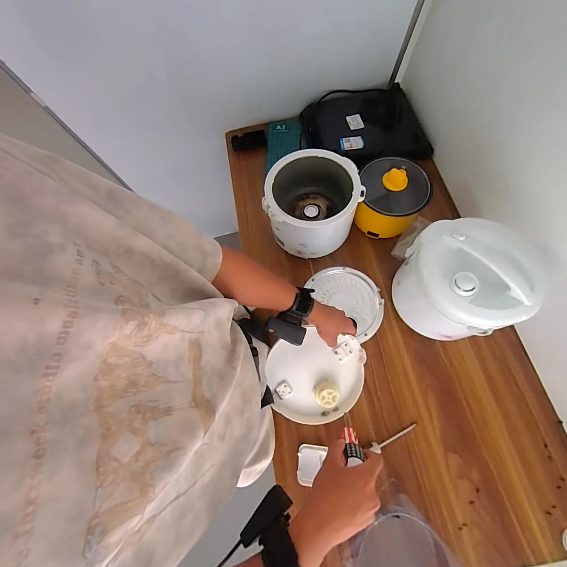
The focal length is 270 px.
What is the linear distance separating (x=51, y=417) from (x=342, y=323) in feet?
1.457

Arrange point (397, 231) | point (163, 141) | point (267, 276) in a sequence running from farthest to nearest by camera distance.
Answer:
point (163, 141)
point (397, 231)
point (267, 276)

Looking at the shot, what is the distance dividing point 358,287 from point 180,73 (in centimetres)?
106.7

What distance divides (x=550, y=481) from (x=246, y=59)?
138.7 cm

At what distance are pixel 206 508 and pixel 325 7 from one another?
0.950 metres

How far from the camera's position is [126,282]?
0.246m

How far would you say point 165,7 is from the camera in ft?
2.627

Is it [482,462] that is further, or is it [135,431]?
[482,462]

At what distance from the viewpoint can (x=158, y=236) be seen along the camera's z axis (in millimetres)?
302

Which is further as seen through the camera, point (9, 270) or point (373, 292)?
point (373, 292)

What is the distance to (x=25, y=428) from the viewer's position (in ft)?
0.511

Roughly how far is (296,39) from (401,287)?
747 mm

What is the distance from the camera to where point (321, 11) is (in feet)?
2.061

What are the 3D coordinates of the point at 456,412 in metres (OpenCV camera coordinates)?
(0.372, 0.276, 0.581)

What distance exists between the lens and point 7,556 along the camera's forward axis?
0.138 meters

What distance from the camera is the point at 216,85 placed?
3.452 feet

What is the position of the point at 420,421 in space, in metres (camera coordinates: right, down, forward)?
(0.291, 0.294, 0.576)

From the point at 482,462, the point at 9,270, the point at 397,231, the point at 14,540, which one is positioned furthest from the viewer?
the point at 397,231

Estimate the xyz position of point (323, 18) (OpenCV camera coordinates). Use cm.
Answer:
(9.7, -64.2, 65.7)

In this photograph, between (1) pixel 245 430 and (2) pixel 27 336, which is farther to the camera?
(1) pixel 245 430

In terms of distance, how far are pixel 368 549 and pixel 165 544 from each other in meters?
0.465

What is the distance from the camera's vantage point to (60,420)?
172 mm

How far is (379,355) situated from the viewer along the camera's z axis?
0.629 m
